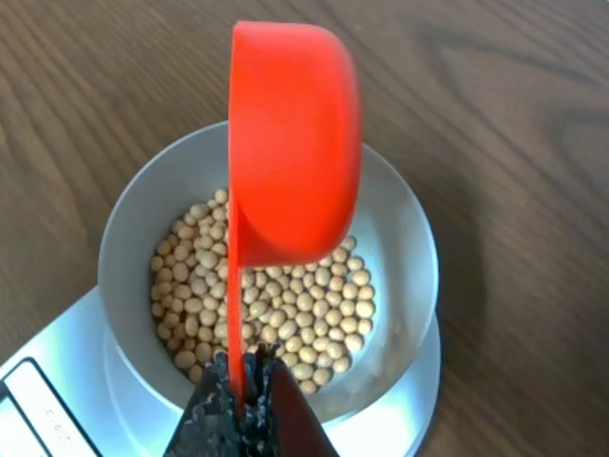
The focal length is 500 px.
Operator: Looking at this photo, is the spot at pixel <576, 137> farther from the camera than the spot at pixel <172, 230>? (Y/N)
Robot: Y
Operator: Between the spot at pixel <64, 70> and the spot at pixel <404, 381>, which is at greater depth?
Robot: the spot at pixel <64, 70>
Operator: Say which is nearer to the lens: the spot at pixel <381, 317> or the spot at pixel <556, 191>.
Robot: the spot at pixel <381, 317>
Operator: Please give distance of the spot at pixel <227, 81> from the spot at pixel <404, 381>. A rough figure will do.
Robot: around 21 cm
